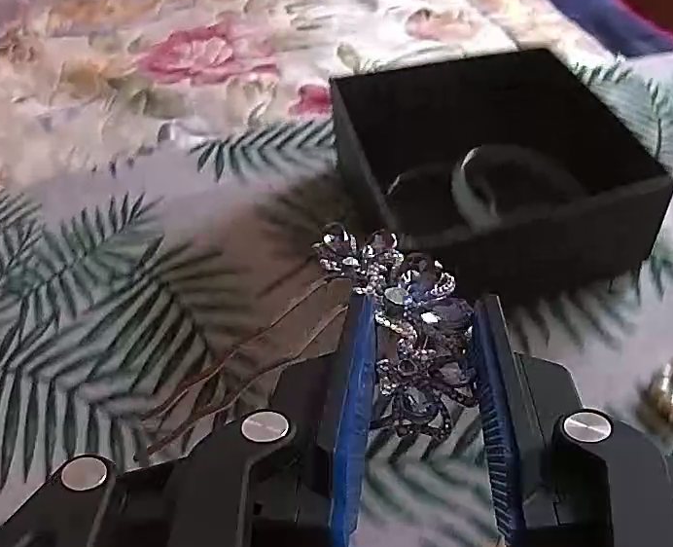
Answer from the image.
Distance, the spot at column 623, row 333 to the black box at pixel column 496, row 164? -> around 4.4 in
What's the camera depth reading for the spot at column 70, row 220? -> around 12.7 in
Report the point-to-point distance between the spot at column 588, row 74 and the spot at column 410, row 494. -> around 12.6 in
